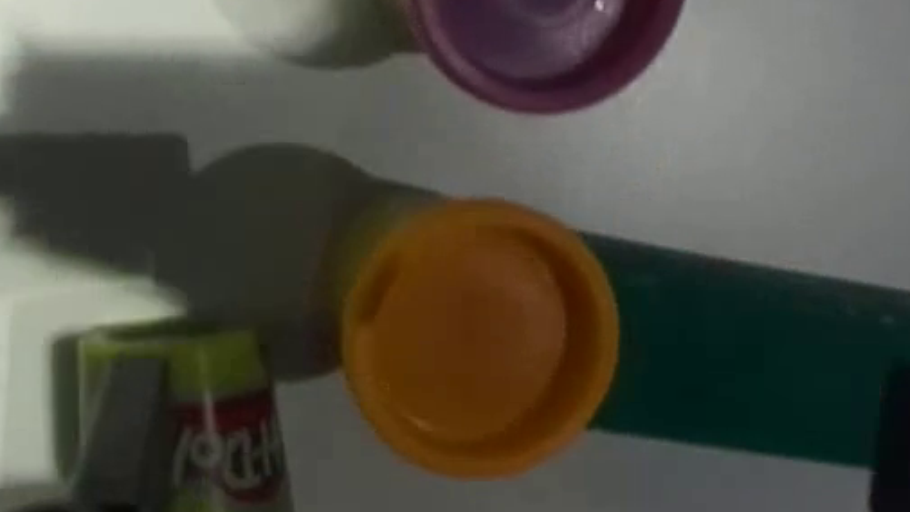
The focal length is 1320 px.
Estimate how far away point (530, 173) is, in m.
0.29
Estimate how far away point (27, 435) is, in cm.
28.4
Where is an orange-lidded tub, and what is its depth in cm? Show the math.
Position in the image: (480, 343)
Edge pixels: (339, 338), (618, 338)
Size in the image = 618 - 339 = 279 px
Physical size ≈ 5.2 cm
Depth = focal length × physical size / size in the image = 1320 × 5.2 / 279 = 24.6 cm
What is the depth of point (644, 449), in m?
0.31
